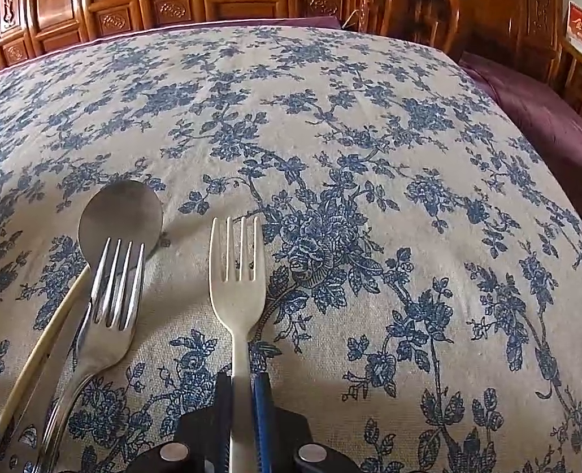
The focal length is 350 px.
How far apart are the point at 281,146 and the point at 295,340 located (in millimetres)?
140

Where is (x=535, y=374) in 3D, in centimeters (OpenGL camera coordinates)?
(12.4, -5.9, -13.0)

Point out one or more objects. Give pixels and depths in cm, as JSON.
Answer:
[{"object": "white fork", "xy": [239, 280], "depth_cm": 15.1}]

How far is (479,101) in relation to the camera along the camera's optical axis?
0.345 metres

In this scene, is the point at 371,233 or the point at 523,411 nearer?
the point at 523,411

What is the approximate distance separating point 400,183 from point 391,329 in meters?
0.104

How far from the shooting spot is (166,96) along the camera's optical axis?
0.290m

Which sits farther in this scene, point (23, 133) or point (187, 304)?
point (23, 133)

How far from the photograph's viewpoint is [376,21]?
0.634m

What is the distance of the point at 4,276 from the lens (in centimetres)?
14.8

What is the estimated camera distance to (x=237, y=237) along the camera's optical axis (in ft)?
0.552

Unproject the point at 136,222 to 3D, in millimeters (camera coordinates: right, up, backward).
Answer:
(-76, 9, -161)

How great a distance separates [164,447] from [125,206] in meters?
0.126

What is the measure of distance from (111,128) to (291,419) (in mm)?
261

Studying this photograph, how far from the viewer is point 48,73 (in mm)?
398

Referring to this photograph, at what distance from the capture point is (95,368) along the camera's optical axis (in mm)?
119

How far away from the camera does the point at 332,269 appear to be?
0.163 meters

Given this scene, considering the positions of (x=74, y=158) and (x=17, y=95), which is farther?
(x=17, y=95)
